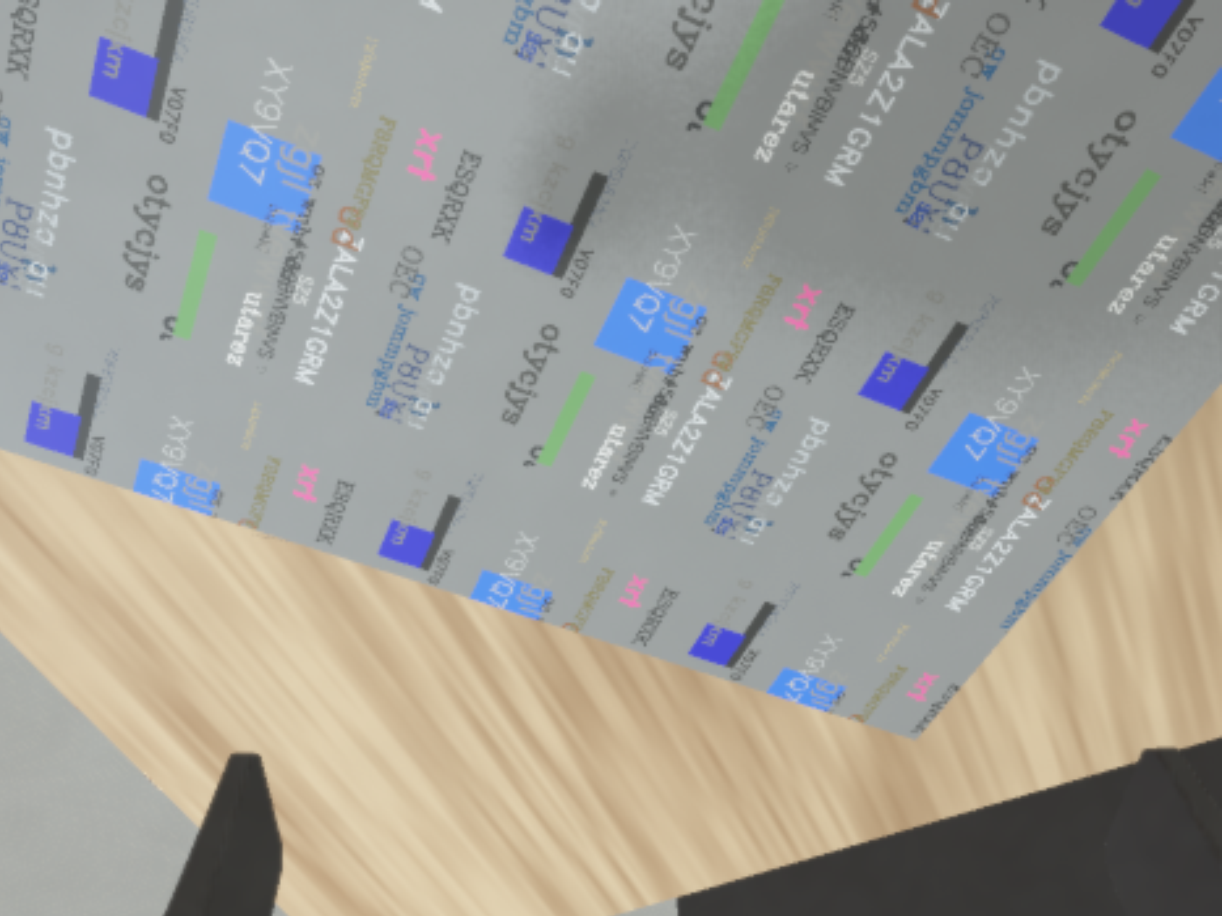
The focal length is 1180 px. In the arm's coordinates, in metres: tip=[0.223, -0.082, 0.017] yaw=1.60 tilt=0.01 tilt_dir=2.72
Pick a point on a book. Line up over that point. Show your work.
Book: pixel (584, 294)
Going straight down, the gripper lands at: (630, 272)
Error right in the image ≈ -0.008 m
Error up in the image ≈ -0.004 m
Image right, in the arm's axes = (cos(yaw), sin(yaw)) = (cos(1.60), sin(1.60)) = (-0.029, 1.000)
Image up, in the arm's axes = (-sin(yaw), cos(yaw)) = (-1.000, -0.029)
Move = error right × image right + error up × image up = -0.008 × (-0.029, 1.000) + (-0.004) × (-1.000, -0.029) = (0.004, -0.008) m
New position = tip + move = (0.223, -0.082) + (0.004, -0.008) = (0.227, -0.090) m
Distance to move = √(0.004² + (-0.008)²) = 0.009 m
Lined up already (within 0.02 m)? 0.009 < 0.02, so yes
